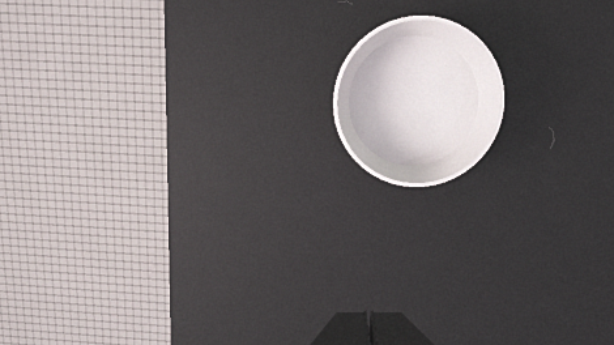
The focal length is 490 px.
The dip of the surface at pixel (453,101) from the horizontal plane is 0 deg.
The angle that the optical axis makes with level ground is 78 deg.
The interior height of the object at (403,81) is 2.8 centimeters.
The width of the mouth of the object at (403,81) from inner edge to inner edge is 9.1 centimeters.
